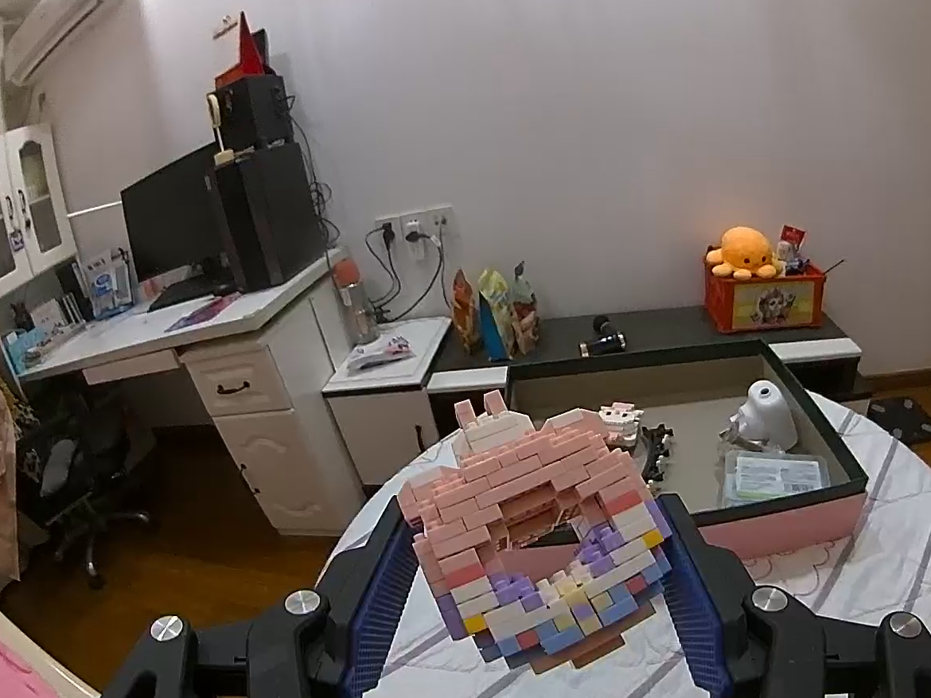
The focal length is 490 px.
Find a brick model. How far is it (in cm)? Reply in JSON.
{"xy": [543, 610], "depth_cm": 8.6}
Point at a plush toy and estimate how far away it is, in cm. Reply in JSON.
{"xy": [742, 255], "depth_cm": 119.2}
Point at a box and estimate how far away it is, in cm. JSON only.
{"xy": [787, 301], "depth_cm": 122.5}
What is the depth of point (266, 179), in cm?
108.6
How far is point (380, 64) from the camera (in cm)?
115.7
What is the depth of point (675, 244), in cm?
139.0
